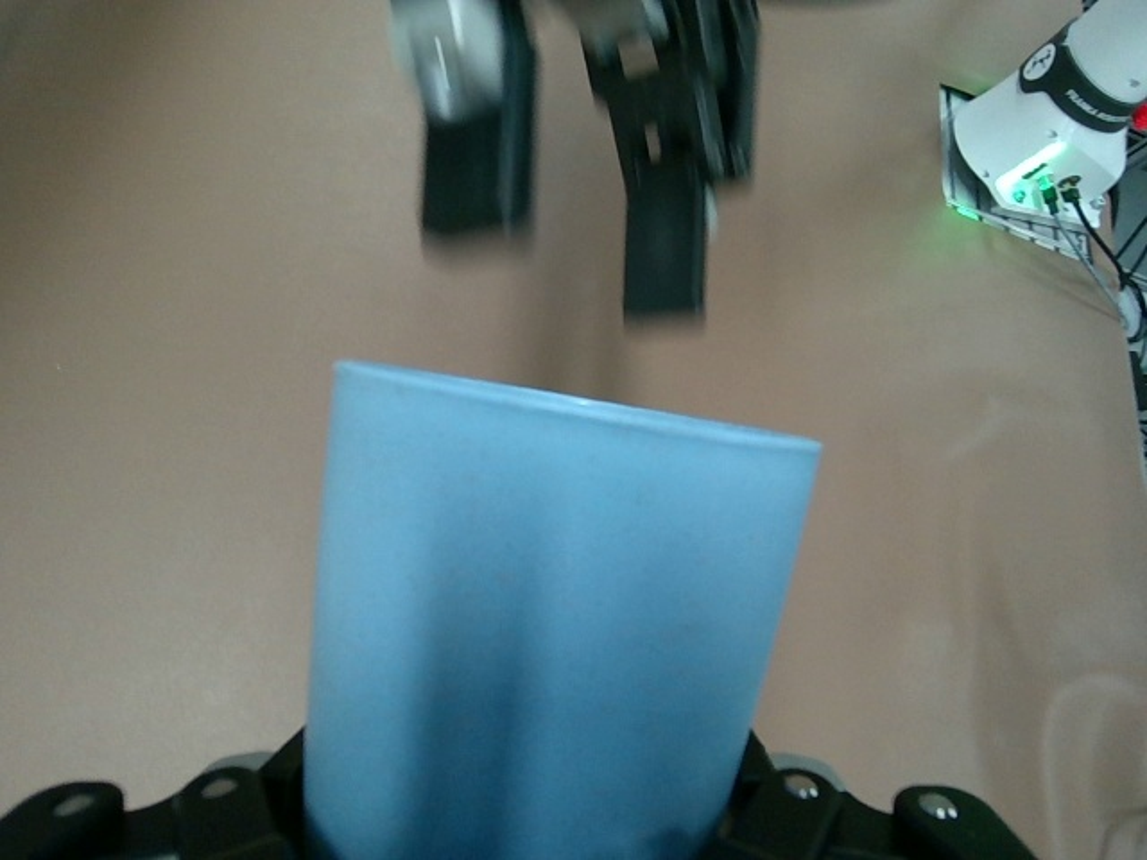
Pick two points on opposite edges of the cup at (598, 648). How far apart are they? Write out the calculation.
Actual size ≈ 6.7 cm
Endpoints: (315, 605), (764, 674)
Size in pixels = sqrt((764 - 315)^2 + (674 - 605)^2) = 454 px
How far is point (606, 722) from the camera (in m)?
0.094
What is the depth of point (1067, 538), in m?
0.707
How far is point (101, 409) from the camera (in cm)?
47.9
